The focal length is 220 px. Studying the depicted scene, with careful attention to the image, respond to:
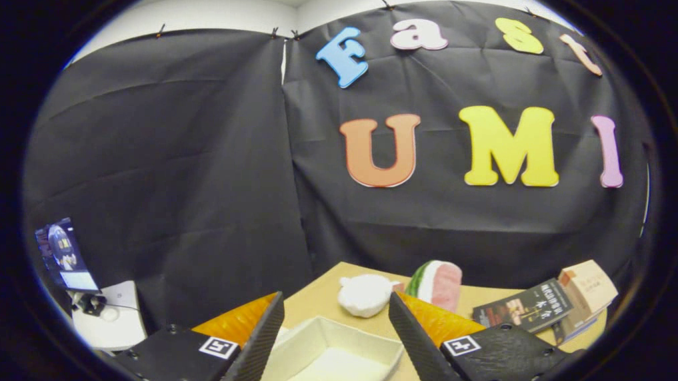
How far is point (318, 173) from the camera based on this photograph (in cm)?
96.0

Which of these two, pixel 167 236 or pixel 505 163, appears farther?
pixel 167 236

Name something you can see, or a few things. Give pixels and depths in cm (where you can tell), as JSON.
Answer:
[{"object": "storage box", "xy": [327, 373]}, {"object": "tan small carton", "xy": [589, 284]}, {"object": "small screen", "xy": [65, 254]}, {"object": "watermelon slice toy", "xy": [438, 282], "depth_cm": 44.0}, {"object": "table", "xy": [310, 299], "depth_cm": 64.2}, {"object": "white stand", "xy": [110, 316]}]

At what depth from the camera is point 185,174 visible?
29.14 inches

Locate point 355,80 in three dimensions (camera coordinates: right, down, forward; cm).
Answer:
(6.7, -55.4, 82.6)

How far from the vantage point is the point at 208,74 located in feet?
2.440

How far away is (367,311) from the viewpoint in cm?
46.2

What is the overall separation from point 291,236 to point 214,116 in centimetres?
75.5

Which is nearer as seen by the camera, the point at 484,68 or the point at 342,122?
the point at 484,68

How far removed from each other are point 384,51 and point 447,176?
660 mm

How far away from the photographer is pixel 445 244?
2.203 ft

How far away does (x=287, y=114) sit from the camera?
3.294 ft

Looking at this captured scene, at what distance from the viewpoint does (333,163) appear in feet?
3.012

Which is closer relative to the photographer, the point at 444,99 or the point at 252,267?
the point at 444,99

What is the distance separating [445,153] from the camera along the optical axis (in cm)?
65.8

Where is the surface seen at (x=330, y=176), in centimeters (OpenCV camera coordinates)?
(-3.8, -7.1, 93.0)

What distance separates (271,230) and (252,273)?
0.857ft

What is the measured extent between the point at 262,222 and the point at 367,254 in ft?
1.625
